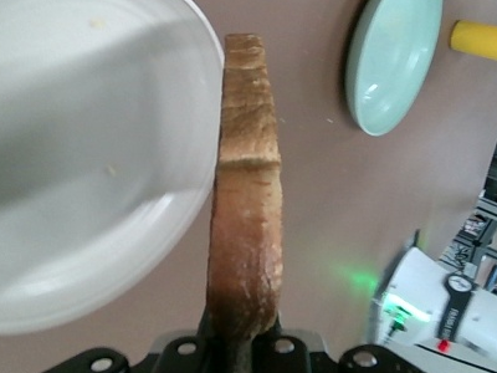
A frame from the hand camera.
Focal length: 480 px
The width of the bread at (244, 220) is 2 cm.
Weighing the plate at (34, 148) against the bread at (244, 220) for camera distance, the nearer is the bread.
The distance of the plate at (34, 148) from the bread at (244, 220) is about 17 cm.
